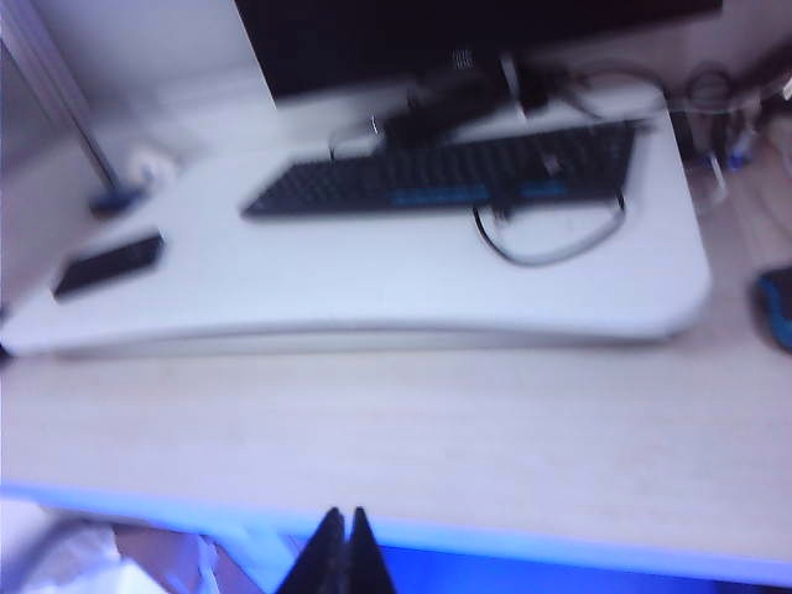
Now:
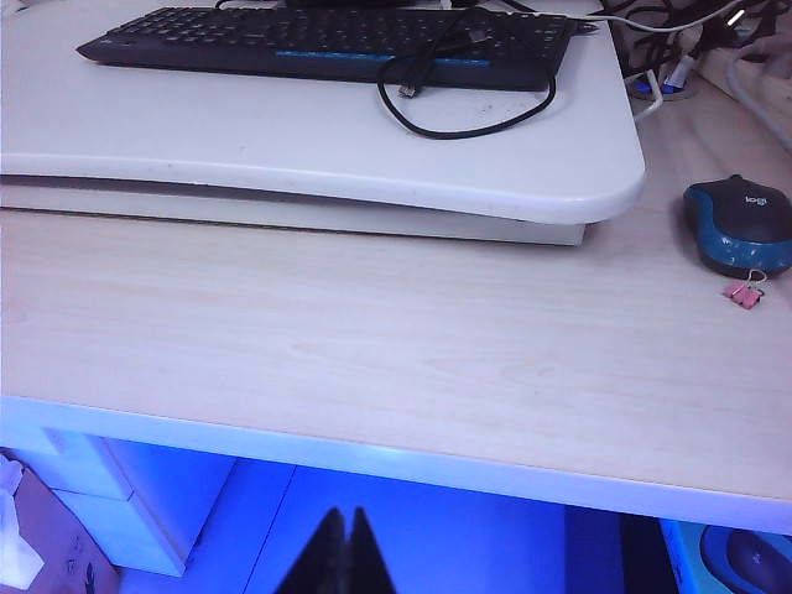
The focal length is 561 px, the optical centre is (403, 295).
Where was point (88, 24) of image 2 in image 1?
[235, 182]
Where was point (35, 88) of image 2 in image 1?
[214, 254]
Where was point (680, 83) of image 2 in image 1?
[747, 155]
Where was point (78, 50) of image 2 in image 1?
[239, 211]
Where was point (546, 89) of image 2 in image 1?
[617, 207]
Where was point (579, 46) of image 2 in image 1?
[644, 148]
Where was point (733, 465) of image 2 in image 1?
out of view
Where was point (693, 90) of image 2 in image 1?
[762, 160]
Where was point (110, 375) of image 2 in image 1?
[315, 487]
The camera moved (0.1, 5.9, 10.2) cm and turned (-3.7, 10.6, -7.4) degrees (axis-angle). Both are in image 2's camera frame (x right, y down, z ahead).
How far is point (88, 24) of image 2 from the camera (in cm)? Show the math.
Same point in image 1: (235, 182)
Lens distortion: small
Corrected for the turn = (235, 182) rotated by (3.7, -10.6, 7.4) degrees = (131, 104)
Parallax in y = 104 - 24 = 80 px
Pixels from centre = 104 - 295 = -191 px
Depth = (focal length × move down - pixels from centre × move ahead) / parallax = (561 × 5.9 - (-191) × 10.2) / 80 = (3309.9 - (-1948.2)) / 80 = 5258.1 / 80 = 65.7 cm
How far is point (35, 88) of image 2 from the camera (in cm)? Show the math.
Same point in image 1: (214, 254)
Lens distortion: small
Corrected for the turn = (214, 254) rotated by (3.7, -10.6, 7.4) degrees = (97, 179)
Parallax in y = 179 - 88 = 91 px
Pixels from centre = 179 - 295 = -116 px
Depth = (focal length × move down - pixels from centre × move ahead) / parallax = (561 × 5.9 - (-116) × 10.2) / 91 = (3309.9 - (-1183.2)) / 91 = 4493.1 / 91 = 49.4 cm
